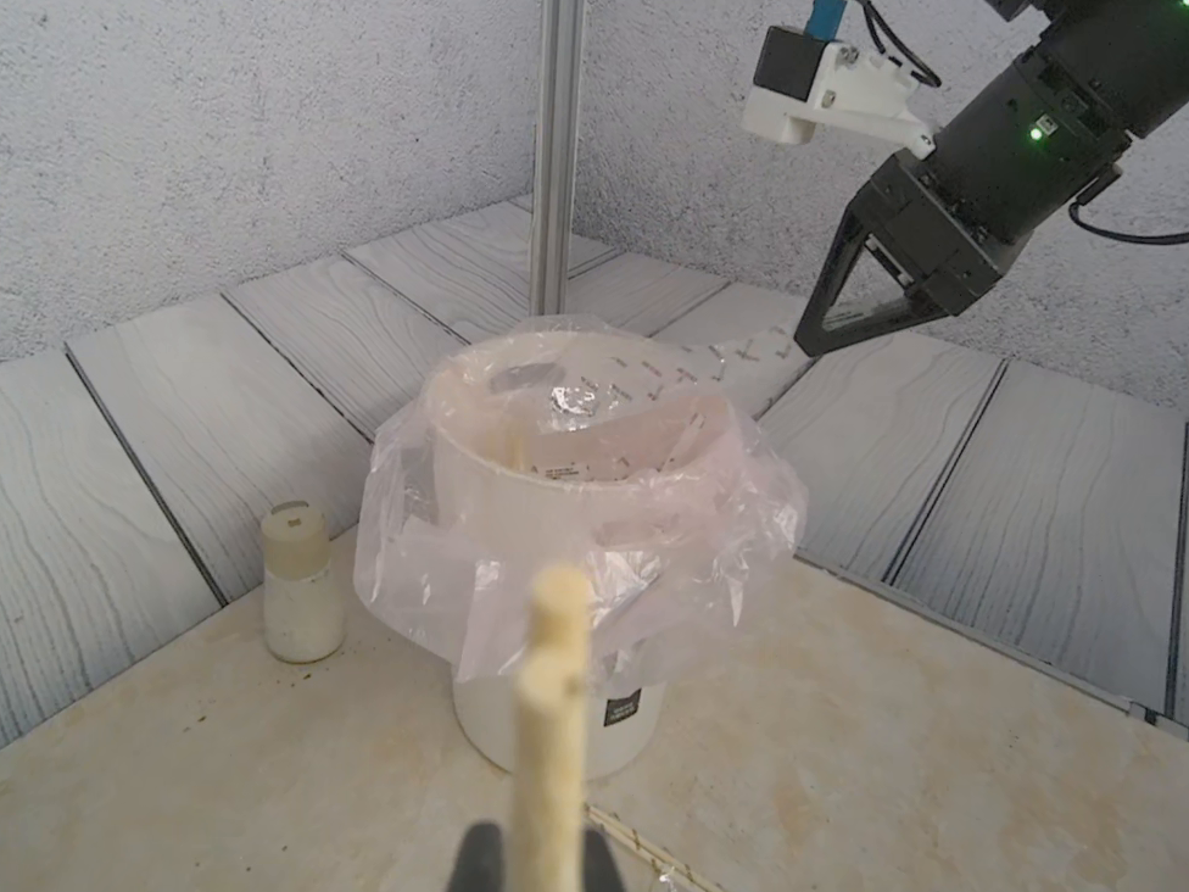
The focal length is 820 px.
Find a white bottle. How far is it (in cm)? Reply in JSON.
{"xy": [301, 587], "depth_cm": 61.1}
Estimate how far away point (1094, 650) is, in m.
0.692
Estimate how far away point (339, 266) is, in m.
0.708
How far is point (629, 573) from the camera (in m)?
0.432
